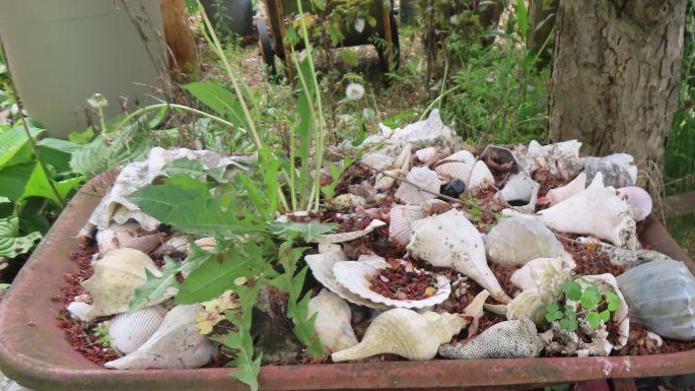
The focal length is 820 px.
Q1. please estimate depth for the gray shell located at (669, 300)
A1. Close to 1.033 metres.

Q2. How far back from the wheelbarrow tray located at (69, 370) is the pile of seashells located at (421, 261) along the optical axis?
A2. About 0.170 metres.

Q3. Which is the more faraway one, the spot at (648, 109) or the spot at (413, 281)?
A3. The spot at (648, 109) is the more distant one.

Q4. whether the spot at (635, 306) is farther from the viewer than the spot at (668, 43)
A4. No.

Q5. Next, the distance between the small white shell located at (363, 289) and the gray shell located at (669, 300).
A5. My estimate is 0.387 metres.

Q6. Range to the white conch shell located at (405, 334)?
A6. Approximately 0.989 metres.

